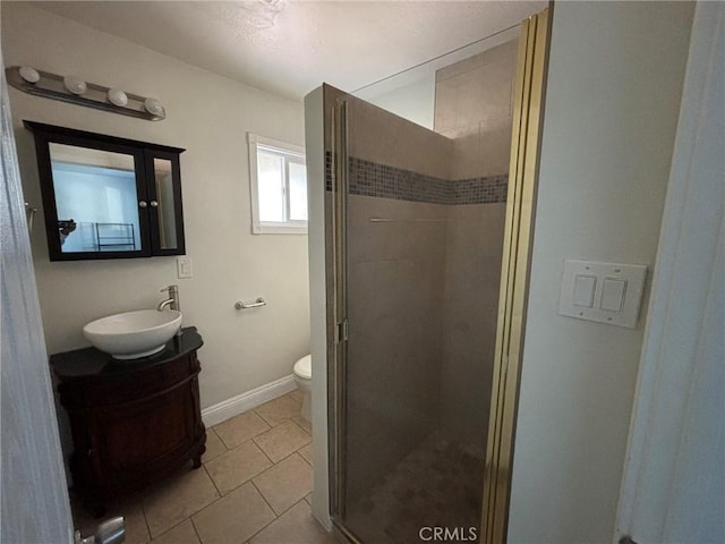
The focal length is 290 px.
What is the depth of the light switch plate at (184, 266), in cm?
188.8
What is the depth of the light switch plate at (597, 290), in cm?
52.3
